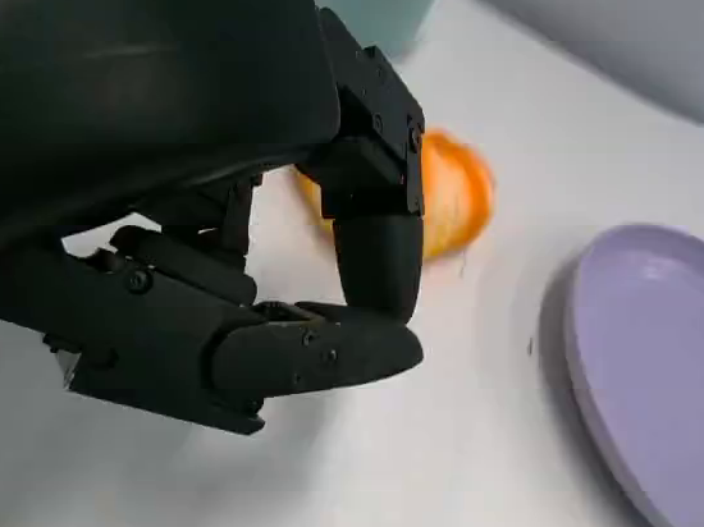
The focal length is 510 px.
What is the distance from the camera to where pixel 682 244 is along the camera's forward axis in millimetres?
295

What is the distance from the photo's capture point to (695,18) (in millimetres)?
386

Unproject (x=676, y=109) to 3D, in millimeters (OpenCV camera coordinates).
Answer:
(268, -128, 415)

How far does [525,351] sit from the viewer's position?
240mm

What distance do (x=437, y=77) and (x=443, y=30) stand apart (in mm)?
55

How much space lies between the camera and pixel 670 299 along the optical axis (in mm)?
289

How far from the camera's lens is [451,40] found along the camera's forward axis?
350 mm

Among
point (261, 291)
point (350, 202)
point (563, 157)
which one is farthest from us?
point (563, 157)

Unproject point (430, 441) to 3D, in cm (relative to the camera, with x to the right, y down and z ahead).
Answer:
(3.1, 7.2, 20.1)

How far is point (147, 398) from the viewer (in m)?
0.081

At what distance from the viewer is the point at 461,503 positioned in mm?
193

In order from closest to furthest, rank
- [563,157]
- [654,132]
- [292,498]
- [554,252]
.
[292,498], [554,252], [563,157], [654,132]

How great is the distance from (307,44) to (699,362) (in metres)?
0.290

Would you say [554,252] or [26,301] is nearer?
[26,301]

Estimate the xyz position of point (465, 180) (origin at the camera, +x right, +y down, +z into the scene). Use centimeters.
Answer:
(5.0, -3.7, 22.5)

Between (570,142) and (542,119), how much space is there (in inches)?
0.96

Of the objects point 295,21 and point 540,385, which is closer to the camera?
point 295,21

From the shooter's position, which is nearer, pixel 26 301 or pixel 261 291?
pixel 26 301

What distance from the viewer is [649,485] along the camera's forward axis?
0.734 ft

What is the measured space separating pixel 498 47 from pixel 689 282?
205 mm

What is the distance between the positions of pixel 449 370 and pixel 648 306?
13.7cm

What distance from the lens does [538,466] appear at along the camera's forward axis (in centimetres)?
21.2

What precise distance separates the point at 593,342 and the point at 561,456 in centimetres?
6.1
